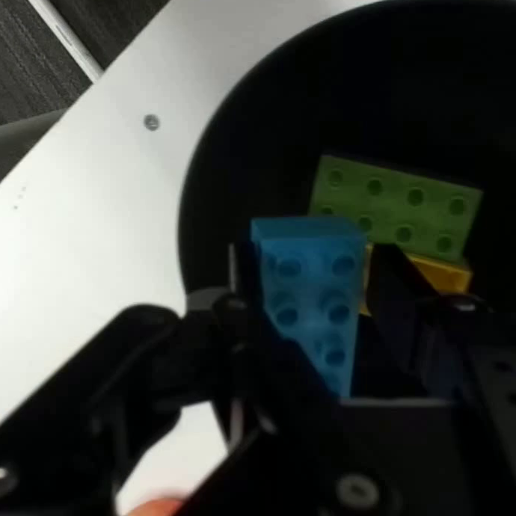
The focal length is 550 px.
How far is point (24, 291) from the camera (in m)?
0.329
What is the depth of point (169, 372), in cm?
11.5
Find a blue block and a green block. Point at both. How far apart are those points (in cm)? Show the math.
Blue block: pixel (312, 277), depth ≈ 16.3 cm
Green block: pixel (398, 205), depth ≈ 22.3 cm
Difference in the image plane ≈ 5.3 cm
Depth difference = 22.3 - 16.3 = 6.0 cm
Distance = √(difference in the image plane² + depth difference²) = √(5.3² + 6.0²) = 8.0 cm
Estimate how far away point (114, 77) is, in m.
0.267
